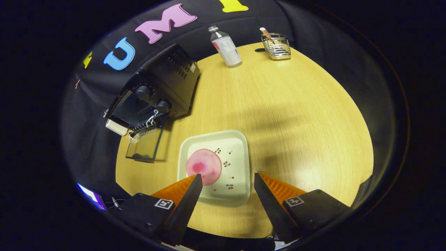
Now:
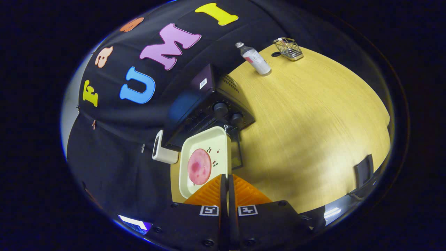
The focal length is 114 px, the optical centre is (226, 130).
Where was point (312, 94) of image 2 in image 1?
[268, 101]
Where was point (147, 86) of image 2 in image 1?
[127, 55]
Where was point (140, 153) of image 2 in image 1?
[101, 118]
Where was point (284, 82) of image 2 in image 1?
[244, 78]
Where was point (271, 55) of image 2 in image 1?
[255, 50]
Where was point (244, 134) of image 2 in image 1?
[176, 125]
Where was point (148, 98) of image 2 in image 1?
[124, 66]
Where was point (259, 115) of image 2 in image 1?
[197, 108]
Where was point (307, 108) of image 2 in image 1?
[250, 115]
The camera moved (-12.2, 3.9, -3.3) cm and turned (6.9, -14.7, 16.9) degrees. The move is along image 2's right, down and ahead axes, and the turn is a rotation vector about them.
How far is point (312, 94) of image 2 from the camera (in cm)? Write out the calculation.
In image 1: (268, 101)
Lens distortion: too large to triangulate
Depth ≈ 24.2 cm
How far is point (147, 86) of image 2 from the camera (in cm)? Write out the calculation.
In image 1: (127, 55)
Lens distortion: too large to triangulate
Depth ≈ 64.3 cm
